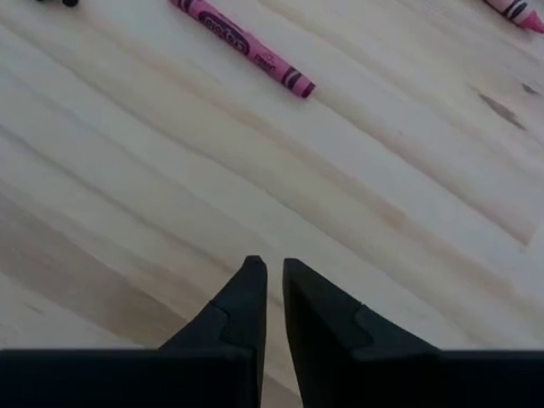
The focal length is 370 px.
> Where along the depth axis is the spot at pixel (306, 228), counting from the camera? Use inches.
About 6.4 in.
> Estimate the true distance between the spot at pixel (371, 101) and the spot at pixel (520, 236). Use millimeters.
About 92 mm.
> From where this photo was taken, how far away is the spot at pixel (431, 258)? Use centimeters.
About 16.9 cm.
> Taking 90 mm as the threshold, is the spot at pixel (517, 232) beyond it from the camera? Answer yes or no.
Yes.
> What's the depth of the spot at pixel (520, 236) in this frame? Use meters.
About 0.177 m.
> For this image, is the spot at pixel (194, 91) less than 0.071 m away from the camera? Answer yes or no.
No.
